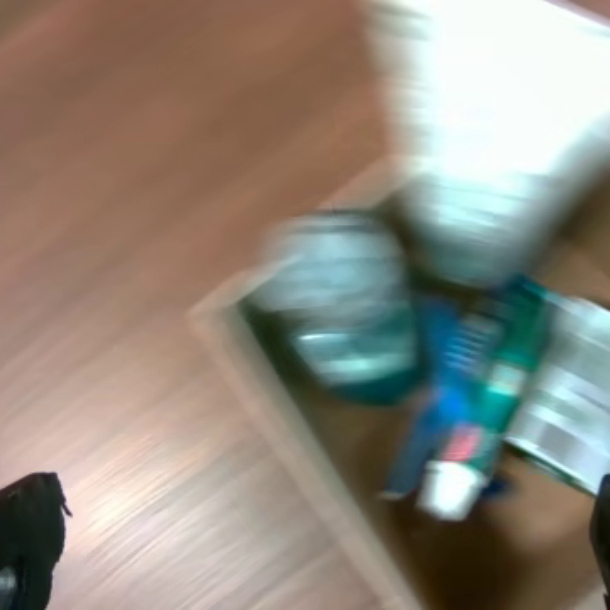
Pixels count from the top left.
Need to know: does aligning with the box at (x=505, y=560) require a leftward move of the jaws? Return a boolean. false
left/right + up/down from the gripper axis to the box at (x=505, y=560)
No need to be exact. right 4 inches and down 7 inches
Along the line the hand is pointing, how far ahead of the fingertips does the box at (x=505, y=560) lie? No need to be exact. 5 inches
